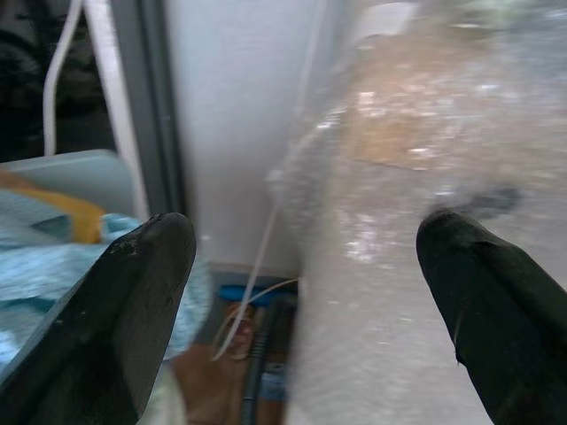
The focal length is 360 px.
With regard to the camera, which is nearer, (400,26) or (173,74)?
(400,26)

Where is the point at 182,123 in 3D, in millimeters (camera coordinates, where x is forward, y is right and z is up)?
(839, -243, 204)

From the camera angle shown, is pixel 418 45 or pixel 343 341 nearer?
pixel 418 45

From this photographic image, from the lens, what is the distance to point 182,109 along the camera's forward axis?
0.820 metres

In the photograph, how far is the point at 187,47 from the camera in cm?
73.8

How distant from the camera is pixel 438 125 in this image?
0.632 feet

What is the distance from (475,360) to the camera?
7.6 centimetres

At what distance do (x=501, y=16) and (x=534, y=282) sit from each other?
0.615ft

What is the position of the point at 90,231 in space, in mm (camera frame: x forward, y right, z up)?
(350, -192, -20)

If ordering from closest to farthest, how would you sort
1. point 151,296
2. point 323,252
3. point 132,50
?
point 151,296
point 323,252
point 132,50

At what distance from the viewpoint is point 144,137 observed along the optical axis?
805 mm

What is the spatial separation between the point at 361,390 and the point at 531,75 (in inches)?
10.01

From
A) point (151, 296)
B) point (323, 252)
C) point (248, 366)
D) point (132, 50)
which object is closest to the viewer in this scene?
point (151, 296)

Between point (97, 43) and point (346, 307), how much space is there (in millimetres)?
838

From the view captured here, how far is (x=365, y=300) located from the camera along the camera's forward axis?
25.4cm

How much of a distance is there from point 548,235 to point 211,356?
34.66 inches

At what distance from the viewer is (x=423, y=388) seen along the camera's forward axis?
27.5 cm

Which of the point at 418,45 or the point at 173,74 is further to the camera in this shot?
the point at 173,74

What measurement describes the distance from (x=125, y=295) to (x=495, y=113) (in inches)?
7.69

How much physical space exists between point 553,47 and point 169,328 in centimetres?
22.2

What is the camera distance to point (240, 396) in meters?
0.871

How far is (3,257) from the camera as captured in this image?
8.95 inches

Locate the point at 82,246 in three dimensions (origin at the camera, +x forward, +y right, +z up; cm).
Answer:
(25.2, -14.4, -2.5)
